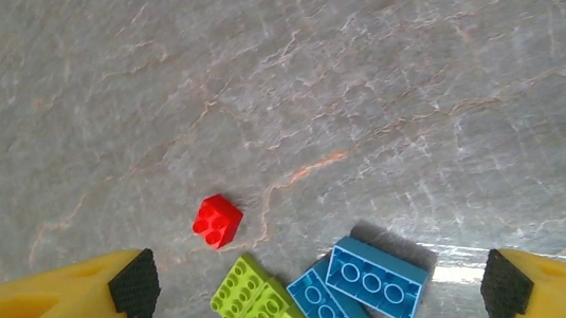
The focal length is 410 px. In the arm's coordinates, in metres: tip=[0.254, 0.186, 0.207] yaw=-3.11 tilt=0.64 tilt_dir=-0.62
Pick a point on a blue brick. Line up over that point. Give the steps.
Blue brick: pixel (338, 317)
Where the gripper would land: (475, 146)
Offset right in the image: about -0.087 m
Offset up in the image: about -0.129 m
Image right, in the arm's axes = (cos(yaw), sin(yaw)) = (cos(-3.11), sin(-3.11)) = (-1.000, -0.032)
Image up, in the arm's axes = (-sin(yaw), cos(yaw)) = (0.032, -1.000)
Move = offset right * image right + offset up * image up = -0.087 * (-1.000, -0.032) + (-0.129) * (0.032, -1.000) = (0.083, 0.132) m
Goal = tip + move = (0.254, 0.186) + (0.083, 0.132) = (0.337, 0.318) m
Distance to move = sqrt(0.083^2 + 0.132^2) = 0.156 m
Already lined up (within 0.02 m)? 0.156 >= 0.02, so no
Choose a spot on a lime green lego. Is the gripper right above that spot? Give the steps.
Lime green lego: pixel (245, 279)
Where the gripper would land: (475, 146)
Offset right in the image: about -0.177 m
Offset up in the image: about -0.126 m
Image right, in the arm's axes = (cos(yaw), sin(yaw)) = (cos(-3.11), sin(-3.11)) = (-1.000, -0.032)
Image up, in the arm's axes = (-sin(yaw), cos(yaw)) = (0.032, -1.000)
Move = offset right * image right + offset up * image up = -0.177 * (-1.000, -0.032) + (-0.126) * (0.032, -1.000) = (0.173, 0.132) m
Goal = tip + move = (0.254, 0.186) + (0.173, 0.132) = (0.427, 0.318) m
Distance to move = sqrt(0.173^2 + 0.132^2) = 0.218 m
Lined up (within 0.02 m)? 0.218 >= 0.02, so no
